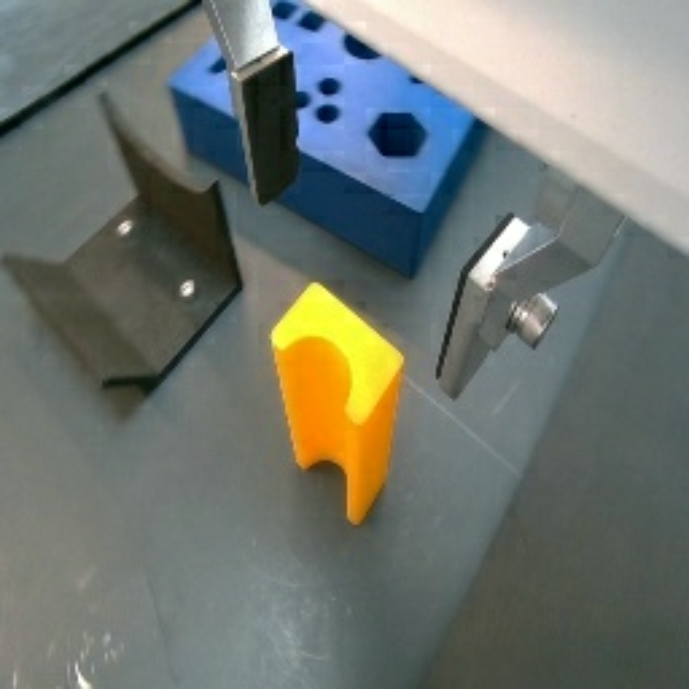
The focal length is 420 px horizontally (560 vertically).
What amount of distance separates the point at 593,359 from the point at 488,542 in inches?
4.31

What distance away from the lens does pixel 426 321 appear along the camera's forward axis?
0.29 meters

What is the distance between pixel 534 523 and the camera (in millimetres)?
211

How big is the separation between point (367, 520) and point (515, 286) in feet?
0.52

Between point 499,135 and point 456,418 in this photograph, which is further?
point 499,135

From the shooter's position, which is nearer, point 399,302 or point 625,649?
point 625,649

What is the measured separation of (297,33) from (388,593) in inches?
13.32

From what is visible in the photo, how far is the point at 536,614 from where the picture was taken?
7.11 inches

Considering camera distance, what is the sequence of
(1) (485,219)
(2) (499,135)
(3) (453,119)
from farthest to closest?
(2) (499,135) → (1) (485,219) → (3) (453,119)

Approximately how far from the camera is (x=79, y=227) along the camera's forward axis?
1.118 feet

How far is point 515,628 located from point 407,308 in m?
0.16

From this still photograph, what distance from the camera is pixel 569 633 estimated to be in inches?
6.59

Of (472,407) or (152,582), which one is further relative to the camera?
(472,407)

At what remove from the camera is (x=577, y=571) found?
0.18 metres

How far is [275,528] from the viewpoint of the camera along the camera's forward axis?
0.23 meters

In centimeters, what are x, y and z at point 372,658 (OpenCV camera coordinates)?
(1.8, 11.7, 20.7)

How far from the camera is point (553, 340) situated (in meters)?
0.28

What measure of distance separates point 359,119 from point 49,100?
1.067 feet

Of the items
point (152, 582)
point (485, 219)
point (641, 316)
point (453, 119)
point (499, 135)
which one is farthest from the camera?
point (499, 135)

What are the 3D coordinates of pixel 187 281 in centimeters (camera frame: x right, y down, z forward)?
(-10.8, -3.4, 30.3)

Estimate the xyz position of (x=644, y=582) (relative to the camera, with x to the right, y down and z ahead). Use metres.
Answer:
(0.120, 0.069, 0.162)

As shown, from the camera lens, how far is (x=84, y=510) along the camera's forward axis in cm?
24.2

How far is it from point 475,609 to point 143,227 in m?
0.30
